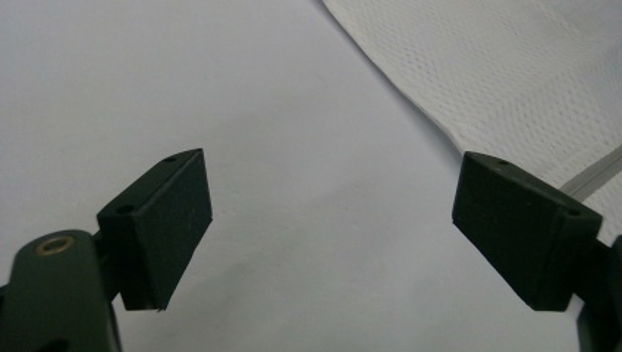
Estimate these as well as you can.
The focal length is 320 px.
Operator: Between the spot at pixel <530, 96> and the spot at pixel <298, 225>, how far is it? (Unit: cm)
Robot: 19.4 centimeters.
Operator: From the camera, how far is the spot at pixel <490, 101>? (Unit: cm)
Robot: 21.7 centimeters.
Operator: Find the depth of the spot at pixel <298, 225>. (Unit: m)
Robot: 0.158 meters.
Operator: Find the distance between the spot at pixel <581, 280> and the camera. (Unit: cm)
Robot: 7.1 centimeters.
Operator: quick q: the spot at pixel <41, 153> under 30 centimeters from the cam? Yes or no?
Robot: Yes.
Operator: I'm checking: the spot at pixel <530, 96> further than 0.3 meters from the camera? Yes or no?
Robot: No.
